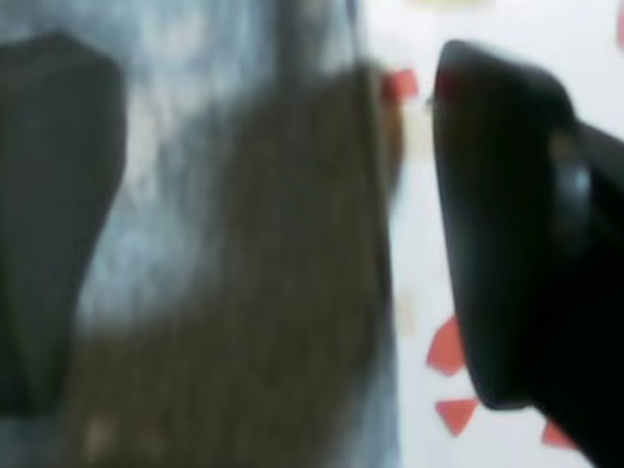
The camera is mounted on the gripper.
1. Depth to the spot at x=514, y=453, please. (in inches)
5.3 inches
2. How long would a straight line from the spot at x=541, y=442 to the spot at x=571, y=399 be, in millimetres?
53 millimetres
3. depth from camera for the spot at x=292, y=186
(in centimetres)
11.4 centimetres
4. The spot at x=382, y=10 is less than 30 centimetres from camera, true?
yes
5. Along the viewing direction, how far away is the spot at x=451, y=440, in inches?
5.2 inches
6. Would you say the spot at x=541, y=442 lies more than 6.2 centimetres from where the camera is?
yes
